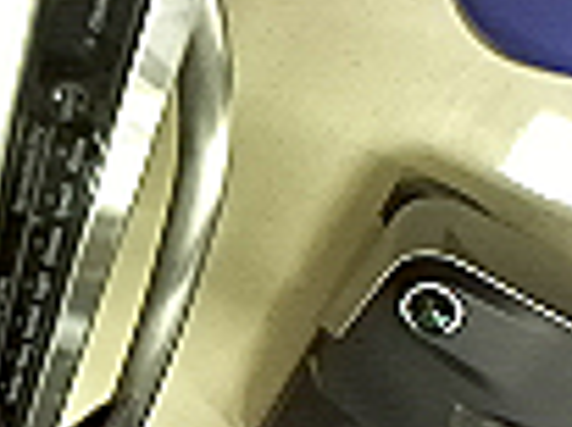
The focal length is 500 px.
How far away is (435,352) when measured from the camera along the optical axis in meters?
0.549

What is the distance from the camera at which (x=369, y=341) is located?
57.7 cm

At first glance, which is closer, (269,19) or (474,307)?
(474,307)

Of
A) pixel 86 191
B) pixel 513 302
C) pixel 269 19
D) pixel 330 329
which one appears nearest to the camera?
pixel 86 191

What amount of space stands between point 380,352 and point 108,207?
461mm

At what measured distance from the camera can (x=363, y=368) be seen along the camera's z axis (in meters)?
0.588

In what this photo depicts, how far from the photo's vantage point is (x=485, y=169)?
758 mm

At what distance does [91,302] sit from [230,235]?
28.40 inches

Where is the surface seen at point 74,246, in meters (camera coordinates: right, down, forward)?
(-0.077, 0.012, 0.176)

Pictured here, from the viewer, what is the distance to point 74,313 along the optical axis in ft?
0.639

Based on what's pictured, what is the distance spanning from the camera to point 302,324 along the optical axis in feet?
3.021

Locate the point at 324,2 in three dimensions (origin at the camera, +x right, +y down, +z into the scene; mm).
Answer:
(58, -324, 776)

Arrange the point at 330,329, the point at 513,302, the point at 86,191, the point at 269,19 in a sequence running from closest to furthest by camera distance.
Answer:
the point at 86,191
the point at 513,302
the point at 330,329
the point at 269,19

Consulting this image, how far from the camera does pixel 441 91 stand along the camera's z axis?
75.3 cm

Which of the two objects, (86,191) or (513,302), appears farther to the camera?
(513,302)

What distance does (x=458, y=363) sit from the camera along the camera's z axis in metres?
0.542

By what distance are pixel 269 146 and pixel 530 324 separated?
0.481 meters

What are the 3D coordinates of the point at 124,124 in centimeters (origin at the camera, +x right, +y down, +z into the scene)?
(-5.3, -2.9, 15.9)

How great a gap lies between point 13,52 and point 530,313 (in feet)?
1.622

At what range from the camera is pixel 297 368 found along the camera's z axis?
0.717 meters

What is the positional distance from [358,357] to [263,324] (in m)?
0.381

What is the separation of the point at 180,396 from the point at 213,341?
17.4 cm

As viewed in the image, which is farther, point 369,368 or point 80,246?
point 369,368
